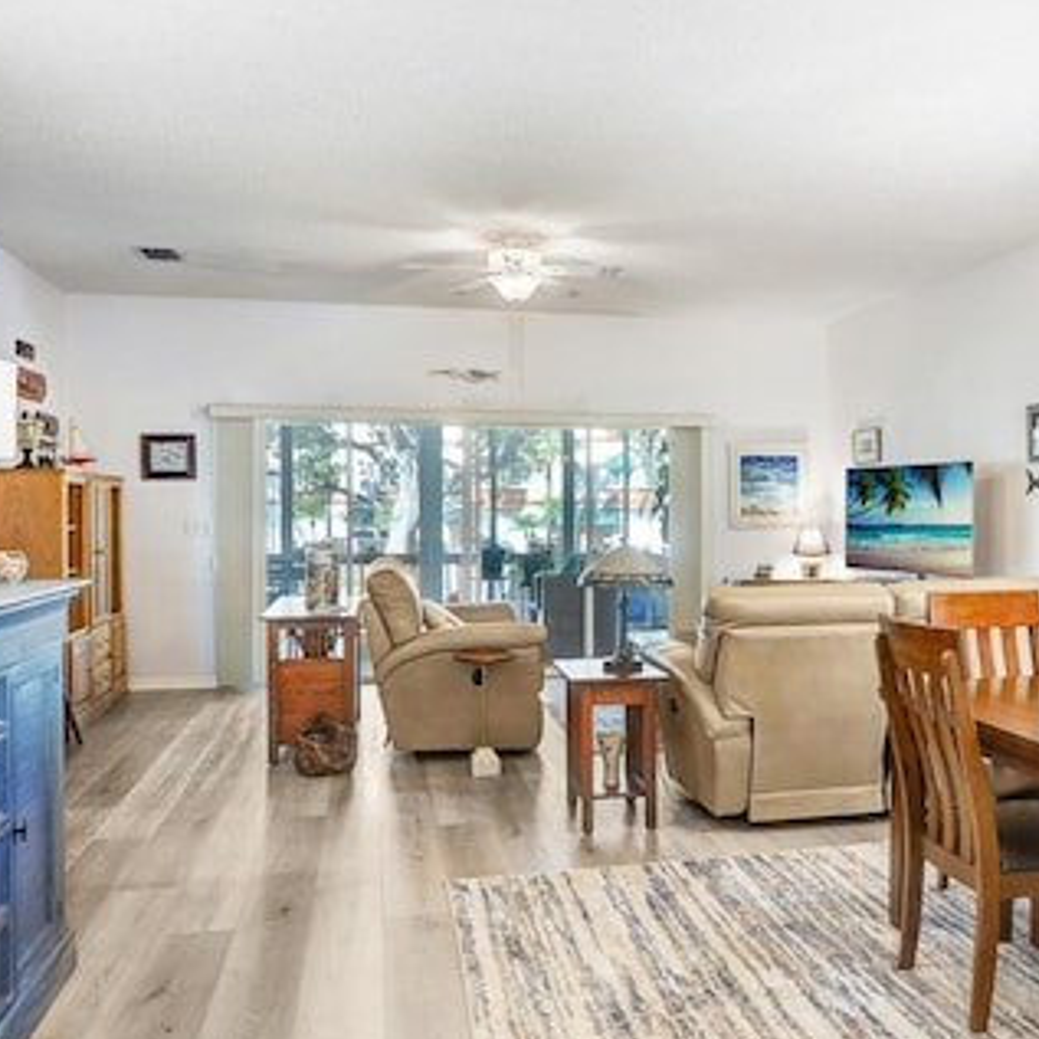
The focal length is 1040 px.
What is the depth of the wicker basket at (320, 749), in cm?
485.5
